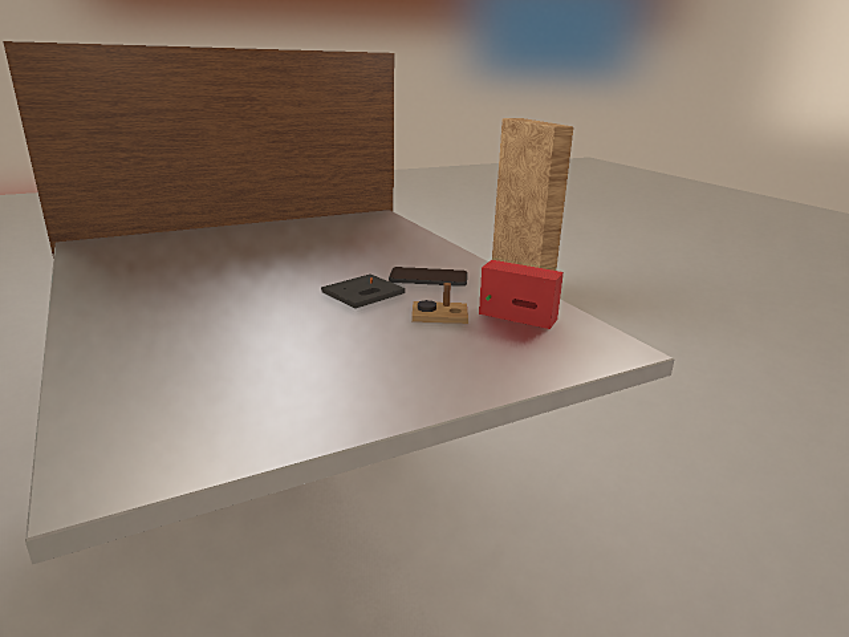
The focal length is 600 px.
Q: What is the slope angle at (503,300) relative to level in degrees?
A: 90
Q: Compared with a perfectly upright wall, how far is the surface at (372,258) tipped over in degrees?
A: 90
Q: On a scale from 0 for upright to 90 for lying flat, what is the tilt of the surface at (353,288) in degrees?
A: 89
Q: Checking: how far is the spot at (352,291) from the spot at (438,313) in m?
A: 0.176
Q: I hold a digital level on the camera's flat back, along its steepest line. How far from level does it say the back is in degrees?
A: 66
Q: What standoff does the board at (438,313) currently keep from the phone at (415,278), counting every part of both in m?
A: 0.107
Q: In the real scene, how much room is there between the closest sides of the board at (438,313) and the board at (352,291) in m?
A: 0.056
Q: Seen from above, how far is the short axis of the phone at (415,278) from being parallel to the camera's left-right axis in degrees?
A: 86
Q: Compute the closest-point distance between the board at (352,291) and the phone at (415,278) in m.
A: 0.017
